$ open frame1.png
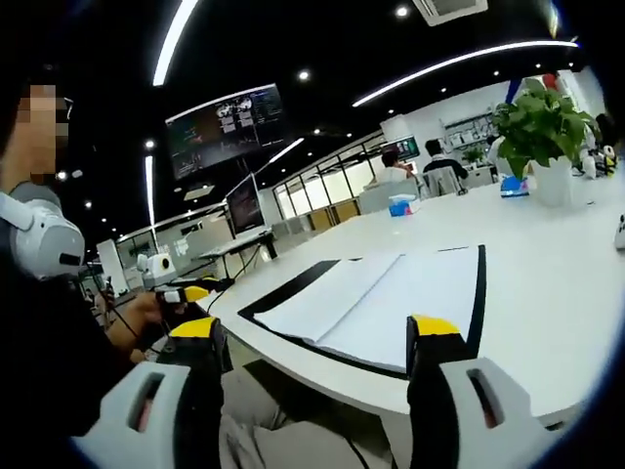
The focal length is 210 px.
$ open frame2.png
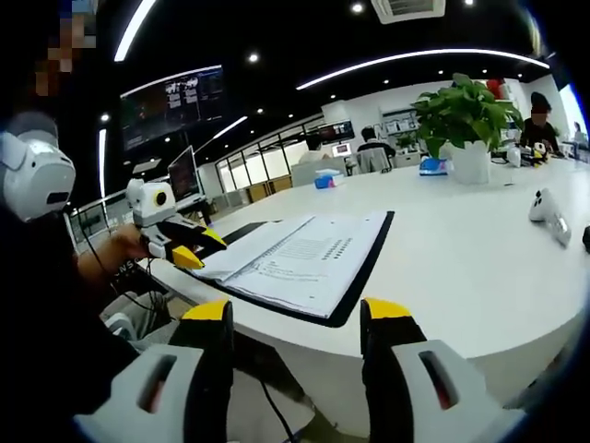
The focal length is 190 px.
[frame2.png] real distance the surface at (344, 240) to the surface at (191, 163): 77.9 cm
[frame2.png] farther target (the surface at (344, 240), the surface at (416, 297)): the surface at (344, 240)
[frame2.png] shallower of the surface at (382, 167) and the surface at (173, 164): the surface at (173, 164)
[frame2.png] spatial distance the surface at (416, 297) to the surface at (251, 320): 17.7 cm
